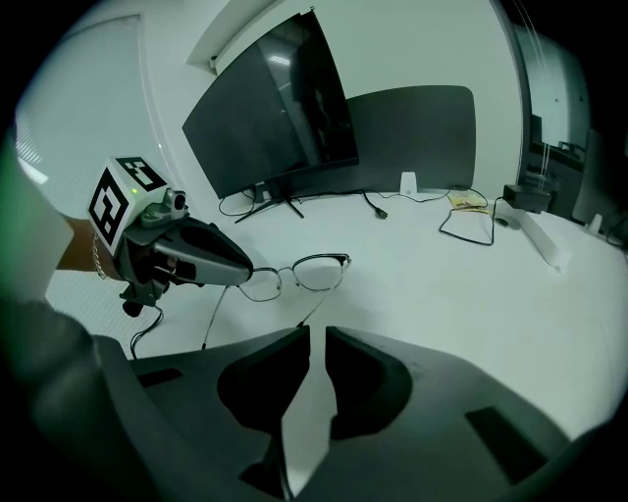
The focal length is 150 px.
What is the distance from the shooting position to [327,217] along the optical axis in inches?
13.93

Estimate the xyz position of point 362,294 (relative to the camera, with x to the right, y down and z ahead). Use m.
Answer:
(0.053, 0.046, 0.163)

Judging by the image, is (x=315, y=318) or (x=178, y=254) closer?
(x=178, y=254)

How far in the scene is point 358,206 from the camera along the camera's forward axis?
0.36 meters

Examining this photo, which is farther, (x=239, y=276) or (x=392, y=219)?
(x=392, y=219)

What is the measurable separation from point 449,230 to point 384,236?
0.12m

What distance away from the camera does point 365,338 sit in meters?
0.08

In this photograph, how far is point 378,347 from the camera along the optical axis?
0.217 feet

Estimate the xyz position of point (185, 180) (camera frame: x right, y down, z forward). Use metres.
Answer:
(-0.717, -0.403, 0.616)

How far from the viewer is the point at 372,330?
0.418 feet

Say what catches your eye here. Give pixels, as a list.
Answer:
- glasses (319, 260)

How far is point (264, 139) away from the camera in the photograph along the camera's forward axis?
0.33 m

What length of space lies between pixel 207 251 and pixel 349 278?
0.17m

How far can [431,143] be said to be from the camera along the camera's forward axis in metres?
0.24

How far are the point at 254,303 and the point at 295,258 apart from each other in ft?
0.33

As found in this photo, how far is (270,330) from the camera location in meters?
0.16

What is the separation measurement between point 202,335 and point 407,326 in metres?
0.27

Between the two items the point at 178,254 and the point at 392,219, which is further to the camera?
the point at 392,219
